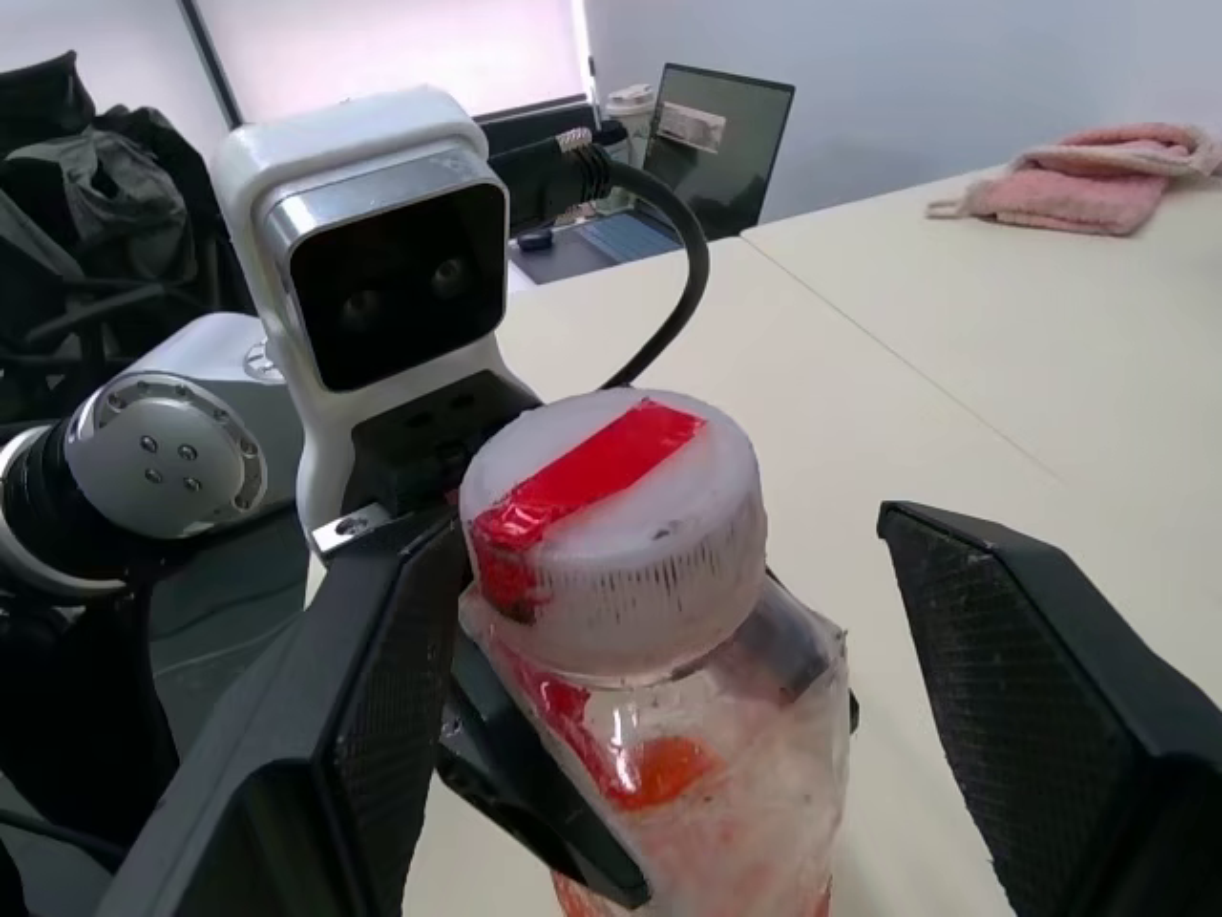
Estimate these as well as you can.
Question: Give your best guess for how wide the whitish ribbed cap is.
Answer: Approximately 3.5 cm.

Question: What's the z-distance of the whitish ribbed cap from the camera?
Answer: Approximately 8.2 cm.

